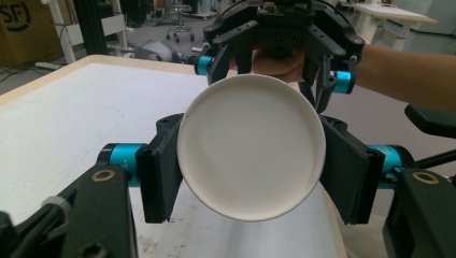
Q: Before the grasp: does the white cup fit within a 0.1m grip aperture? Yes or no?
A: yes
